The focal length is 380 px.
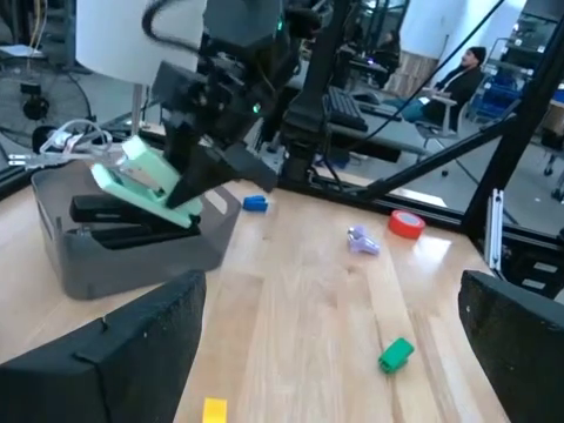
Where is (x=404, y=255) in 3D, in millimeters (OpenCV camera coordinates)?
(197, 71, 603)

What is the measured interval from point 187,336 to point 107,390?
0.032 metres

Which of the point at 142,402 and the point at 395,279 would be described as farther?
the point at 395,279

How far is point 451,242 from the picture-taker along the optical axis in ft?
2.262

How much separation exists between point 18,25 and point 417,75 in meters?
4.175

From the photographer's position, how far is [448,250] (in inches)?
25.82

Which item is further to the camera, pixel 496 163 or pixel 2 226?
pixel 496 163

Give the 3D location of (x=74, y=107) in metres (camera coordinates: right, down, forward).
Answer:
(-1.296, -0.650, 2.415)

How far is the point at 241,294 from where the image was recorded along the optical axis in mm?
436

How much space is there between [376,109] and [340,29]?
72.0cm

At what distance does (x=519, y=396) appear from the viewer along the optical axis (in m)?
0.080

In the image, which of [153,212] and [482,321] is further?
[153,212]

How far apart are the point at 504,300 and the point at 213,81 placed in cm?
31.3

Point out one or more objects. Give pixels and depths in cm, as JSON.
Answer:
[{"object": "mint-green stapler", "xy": [139, 176], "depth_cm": 37.7}, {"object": "black stapler", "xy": [122, 212], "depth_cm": 43.2}, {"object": "dark grey bin", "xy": [92, 264], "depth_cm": 35.7}]

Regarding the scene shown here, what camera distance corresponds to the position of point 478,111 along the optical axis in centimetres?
439.9

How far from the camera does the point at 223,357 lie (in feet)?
1.157

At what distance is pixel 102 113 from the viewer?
2827 millimetres

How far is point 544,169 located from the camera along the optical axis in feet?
15.050
